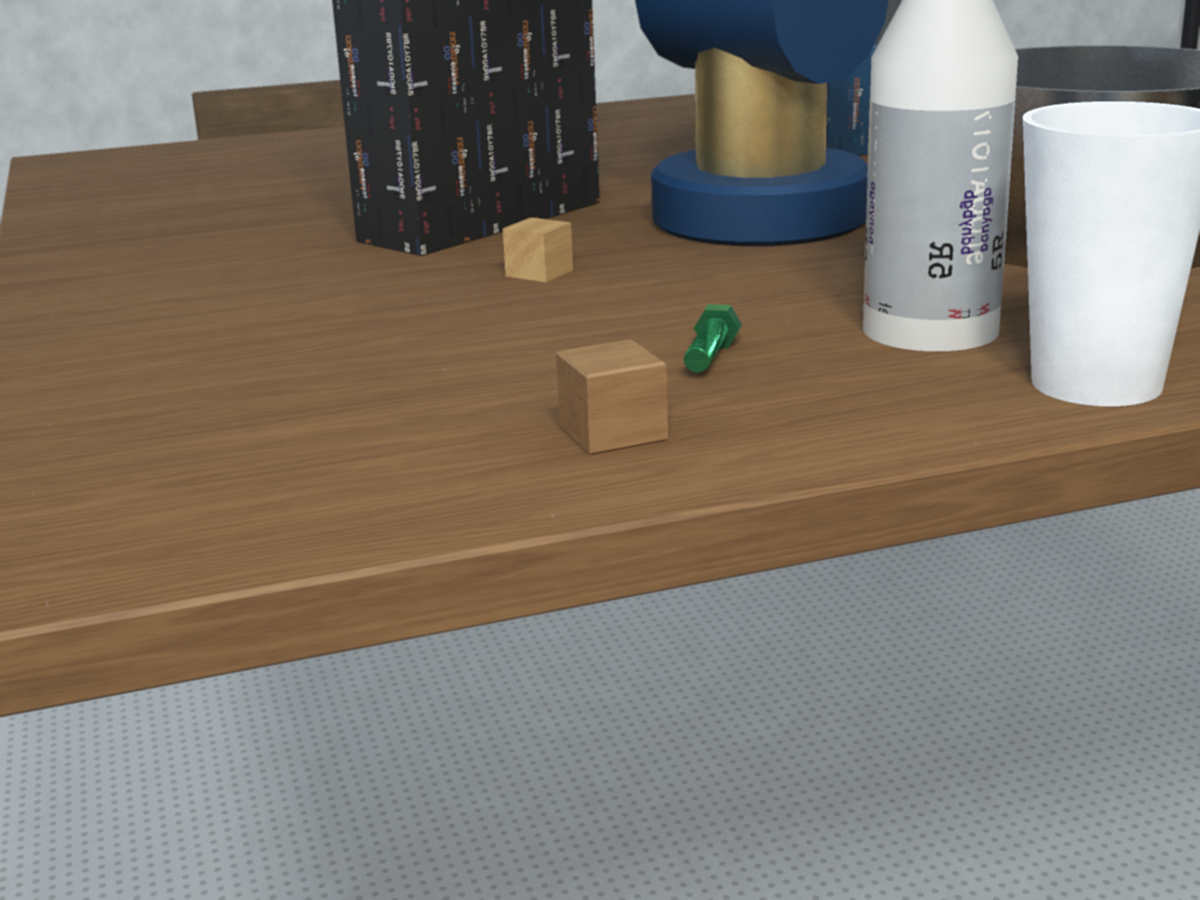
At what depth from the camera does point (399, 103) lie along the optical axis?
33.34 inches

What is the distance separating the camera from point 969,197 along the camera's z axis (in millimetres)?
661

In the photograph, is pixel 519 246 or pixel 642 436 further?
pixel 519 246

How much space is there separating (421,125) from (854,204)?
255 millimetres

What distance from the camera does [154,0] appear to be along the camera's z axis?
299.7cm

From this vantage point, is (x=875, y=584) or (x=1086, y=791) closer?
(x=1086, y=791)

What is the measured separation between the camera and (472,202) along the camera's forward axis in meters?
0.896

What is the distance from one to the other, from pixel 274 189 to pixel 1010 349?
1.889ft

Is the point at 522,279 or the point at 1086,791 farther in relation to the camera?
the point at 1086,791

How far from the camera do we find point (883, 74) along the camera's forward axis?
0.659 meters

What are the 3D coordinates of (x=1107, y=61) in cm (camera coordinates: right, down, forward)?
(30.5, -23.4, 90.5)

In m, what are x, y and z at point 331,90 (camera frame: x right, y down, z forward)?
(-0.455, -0.609, 2.547)

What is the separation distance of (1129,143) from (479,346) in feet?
1.004

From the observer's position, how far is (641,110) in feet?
4.267

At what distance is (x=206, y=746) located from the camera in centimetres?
172.5

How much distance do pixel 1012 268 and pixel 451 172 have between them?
323 mm

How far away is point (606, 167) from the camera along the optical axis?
108.7cm

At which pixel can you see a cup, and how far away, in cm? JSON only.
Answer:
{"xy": [1108, 244], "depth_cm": 58.6}
